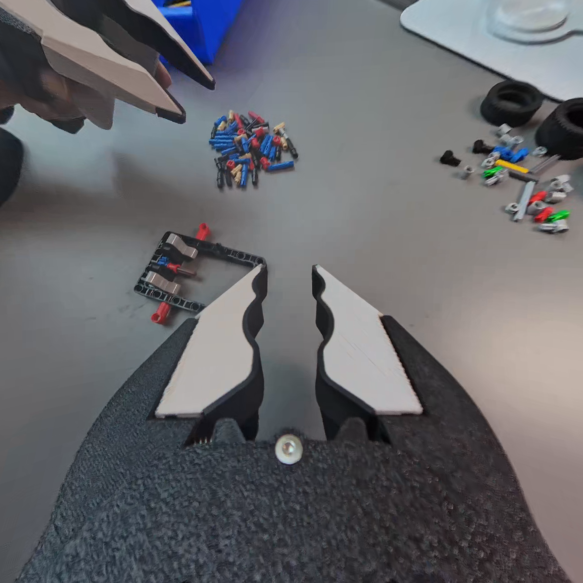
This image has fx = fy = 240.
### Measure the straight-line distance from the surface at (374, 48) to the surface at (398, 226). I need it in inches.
9.3 inches.

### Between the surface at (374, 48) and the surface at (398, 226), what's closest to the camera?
The surface at (398, 226).

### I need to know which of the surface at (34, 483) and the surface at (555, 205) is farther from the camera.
The surface at (555, 205).

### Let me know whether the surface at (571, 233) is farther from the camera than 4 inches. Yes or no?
Yes.

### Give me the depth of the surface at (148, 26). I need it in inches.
5.7 inches.

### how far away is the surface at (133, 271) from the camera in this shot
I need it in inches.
8.0 inches.

